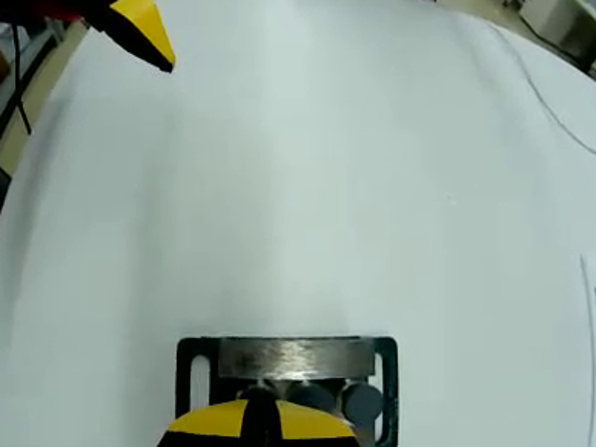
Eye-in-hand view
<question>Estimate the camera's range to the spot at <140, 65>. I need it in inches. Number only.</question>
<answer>10.9</answer>
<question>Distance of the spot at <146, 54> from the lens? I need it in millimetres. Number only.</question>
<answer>129</answer>
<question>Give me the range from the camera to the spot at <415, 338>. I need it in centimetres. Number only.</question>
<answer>20.2</answer>
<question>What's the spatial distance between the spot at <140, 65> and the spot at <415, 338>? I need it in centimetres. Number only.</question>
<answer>34.6</answer>
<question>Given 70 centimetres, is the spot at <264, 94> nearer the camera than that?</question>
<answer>yes</answer>
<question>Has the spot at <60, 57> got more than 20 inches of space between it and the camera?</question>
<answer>yes</answer>
